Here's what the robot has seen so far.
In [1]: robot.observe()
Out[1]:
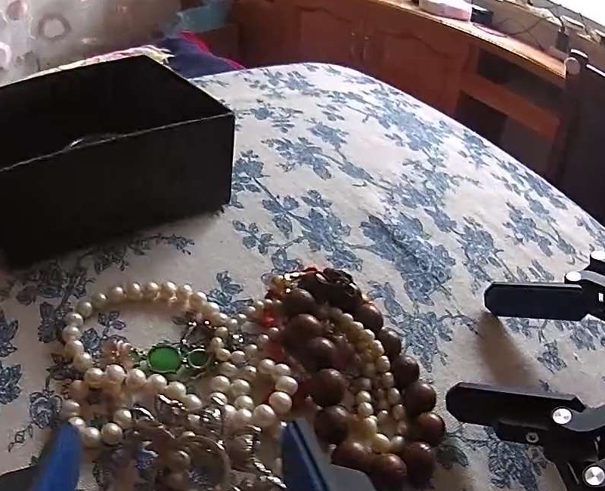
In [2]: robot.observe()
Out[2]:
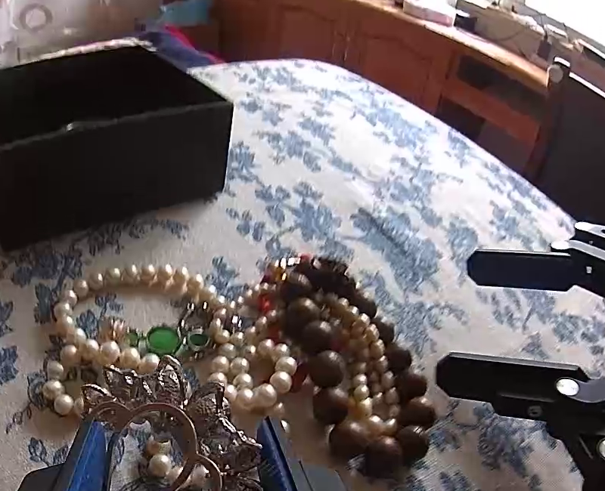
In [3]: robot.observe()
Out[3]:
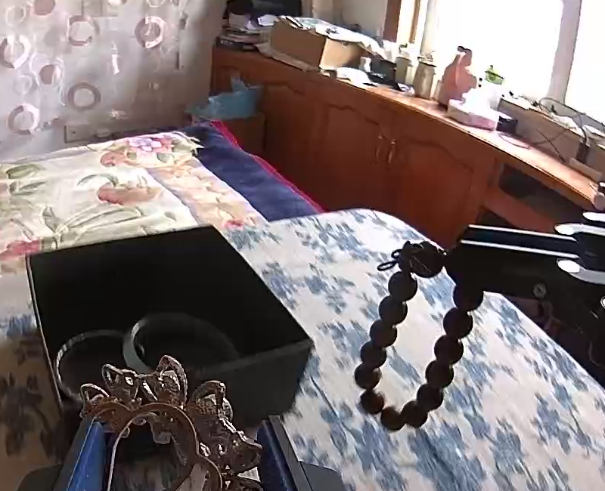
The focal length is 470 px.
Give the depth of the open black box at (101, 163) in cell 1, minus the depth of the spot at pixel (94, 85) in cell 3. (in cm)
-166.7 cm

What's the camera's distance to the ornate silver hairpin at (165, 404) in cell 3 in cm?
Roughly 11.9 cm

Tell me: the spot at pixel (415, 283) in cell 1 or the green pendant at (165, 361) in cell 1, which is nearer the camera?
The green pendant at (165, 361) in cell 1

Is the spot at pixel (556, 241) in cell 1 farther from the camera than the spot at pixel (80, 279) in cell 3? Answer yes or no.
Yes

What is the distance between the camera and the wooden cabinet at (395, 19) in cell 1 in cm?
Roughly 135.7 cm

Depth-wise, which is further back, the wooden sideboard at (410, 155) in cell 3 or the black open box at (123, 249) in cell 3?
The wooden sideboard

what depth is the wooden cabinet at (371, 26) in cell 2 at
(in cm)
Roughly 140.4 cm

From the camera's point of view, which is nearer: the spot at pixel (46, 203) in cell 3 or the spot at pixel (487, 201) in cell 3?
The spot at pixel (46, 203) in cell 3

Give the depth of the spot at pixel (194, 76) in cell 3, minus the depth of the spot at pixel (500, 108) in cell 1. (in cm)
94.5 cm

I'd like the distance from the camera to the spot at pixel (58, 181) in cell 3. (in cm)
Roughly 109.1 cm

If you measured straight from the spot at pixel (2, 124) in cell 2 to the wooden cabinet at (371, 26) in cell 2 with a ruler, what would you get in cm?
Roughly 138.7 cm

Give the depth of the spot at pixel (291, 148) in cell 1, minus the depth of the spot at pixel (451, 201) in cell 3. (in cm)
-110.1 cm

